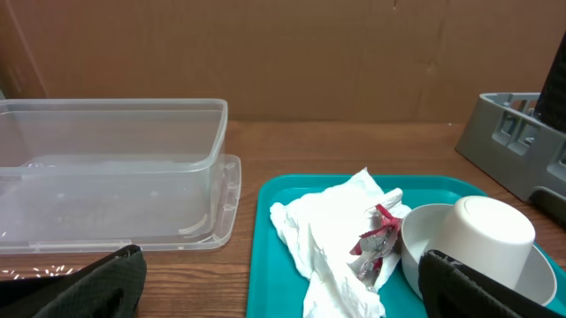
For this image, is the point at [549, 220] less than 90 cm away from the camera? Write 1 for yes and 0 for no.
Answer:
1
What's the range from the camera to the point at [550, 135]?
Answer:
36 cm
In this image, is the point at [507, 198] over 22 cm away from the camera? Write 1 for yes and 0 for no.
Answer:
1
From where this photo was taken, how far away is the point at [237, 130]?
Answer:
57 cm
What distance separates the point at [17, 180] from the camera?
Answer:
25 cm
